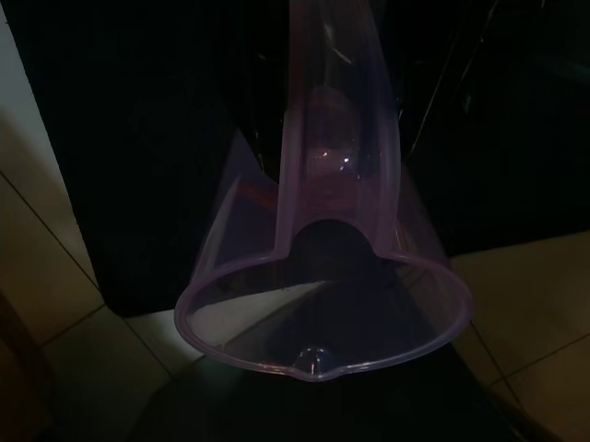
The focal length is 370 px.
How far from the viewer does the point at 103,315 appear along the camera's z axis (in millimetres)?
714

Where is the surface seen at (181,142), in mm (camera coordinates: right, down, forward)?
(-194, -146, 616)

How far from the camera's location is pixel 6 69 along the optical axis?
59.5 cm

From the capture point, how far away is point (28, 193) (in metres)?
0.645

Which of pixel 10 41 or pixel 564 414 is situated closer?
pixel 10 41

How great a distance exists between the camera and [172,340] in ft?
2.392

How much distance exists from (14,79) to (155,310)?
469 millimetres

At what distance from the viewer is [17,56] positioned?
59.0 cm

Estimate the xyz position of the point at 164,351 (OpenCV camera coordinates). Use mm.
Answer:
(-268, 254, 740)

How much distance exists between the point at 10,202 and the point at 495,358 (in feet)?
3.338

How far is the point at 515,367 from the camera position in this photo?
0.789m

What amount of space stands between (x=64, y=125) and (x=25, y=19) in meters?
0.170

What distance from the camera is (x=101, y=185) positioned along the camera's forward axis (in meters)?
0.640

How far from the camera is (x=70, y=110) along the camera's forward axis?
0.610 m

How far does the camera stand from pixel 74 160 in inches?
24.82

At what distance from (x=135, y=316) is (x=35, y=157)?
34.1 cm

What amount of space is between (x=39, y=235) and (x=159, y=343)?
30.6 centimetres

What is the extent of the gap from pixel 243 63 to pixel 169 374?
812 millimetres

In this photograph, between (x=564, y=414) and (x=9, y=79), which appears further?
(x=564, y=414)

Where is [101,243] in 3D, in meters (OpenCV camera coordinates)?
(-0.358, 0.029, 0.667)
